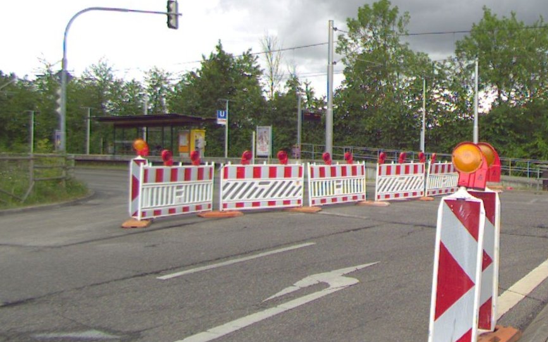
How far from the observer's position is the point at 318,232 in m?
10.3

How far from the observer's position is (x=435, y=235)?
3.89 metres

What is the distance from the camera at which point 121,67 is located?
78.0 metres

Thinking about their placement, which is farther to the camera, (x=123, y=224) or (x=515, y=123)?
(x=515, y=123)

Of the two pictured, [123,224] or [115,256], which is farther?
[123,224]

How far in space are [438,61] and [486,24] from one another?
4122 millimetres

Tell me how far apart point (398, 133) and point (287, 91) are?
10740 mm

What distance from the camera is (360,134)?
46355 millimetres

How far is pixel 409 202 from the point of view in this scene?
15.3m

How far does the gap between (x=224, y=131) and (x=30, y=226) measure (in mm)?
47343

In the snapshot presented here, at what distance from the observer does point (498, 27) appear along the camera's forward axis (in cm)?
3922

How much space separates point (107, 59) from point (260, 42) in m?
24.8

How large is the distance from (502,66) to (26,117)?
64.3m

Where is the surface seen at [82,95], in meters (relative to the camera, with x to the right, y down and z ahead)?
(-20.33, -8.01, 73.49)

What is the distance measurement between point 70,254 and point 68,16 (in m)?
14.3

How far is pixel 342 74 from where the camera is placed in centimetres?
4807

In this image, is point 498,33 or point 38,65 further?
point 38,65

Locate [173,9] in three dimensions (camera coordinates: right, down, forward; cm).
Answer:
(-351, -565, 2359)

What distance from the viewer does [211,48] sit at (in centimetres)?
5884

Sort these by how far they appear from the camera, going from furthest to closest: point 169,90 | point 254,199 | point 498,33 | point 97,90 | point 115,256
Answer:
1. point 97,90
2. point 169,90
3. point 498,33
4. point 254,199
5. point 115,256

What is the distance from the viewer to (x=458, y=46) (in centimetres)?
4285

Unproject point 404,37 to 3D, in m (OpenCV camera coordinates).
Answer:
(9.90, -9.78, 46.23)

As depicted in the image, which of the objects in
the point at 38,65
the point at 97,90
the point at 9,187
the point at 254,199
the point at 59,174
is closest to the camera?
the point at 254,199
